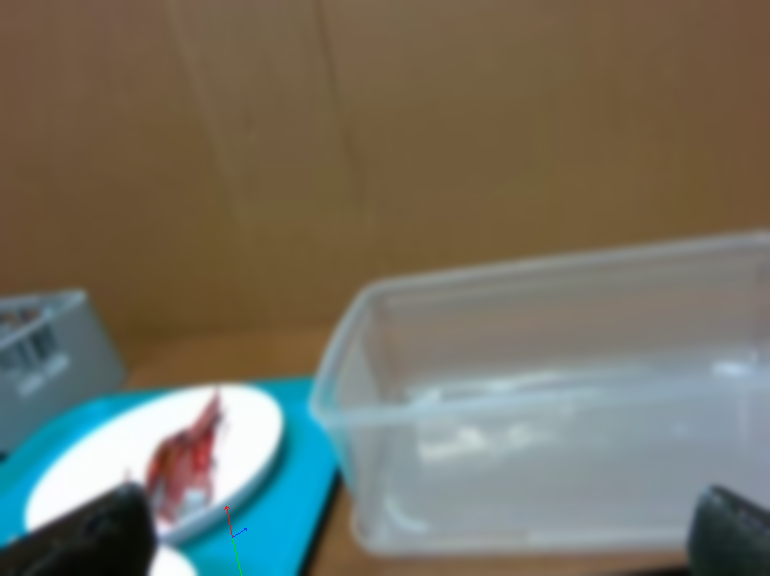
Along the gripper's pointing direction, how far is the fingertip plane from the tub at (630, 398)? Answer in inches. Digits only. 5.9
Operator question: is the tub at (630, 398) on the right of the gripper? Yes.
